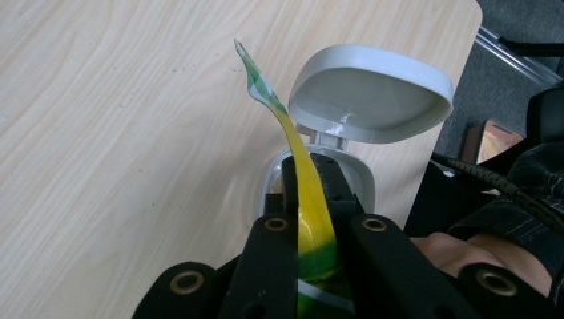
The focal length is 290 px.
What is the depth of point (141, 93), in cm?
27.1
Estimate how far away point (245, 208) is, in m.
0.272
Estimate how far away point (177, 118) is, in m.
0.274
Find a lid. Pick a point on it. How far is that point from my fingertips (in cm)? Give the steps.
Where the fingertips would meet: at (306, 178), depth ≈ 11.4 cm
Lid: at (370, 96), depth ≈ 14.8 cm
Forward = object depth - fingertip depth = 14.8 - 11.4 = 3.4 cm
Right of the fingertips ≈ 3.6 cm
Down from the fingertips ≈ -4.0 cm
Total distance = sqrt(forward^2 + right^2 + down^2) = sqrt(3.4^2 + 3.6^2 + (-4.0)^2) = 6.4 cm
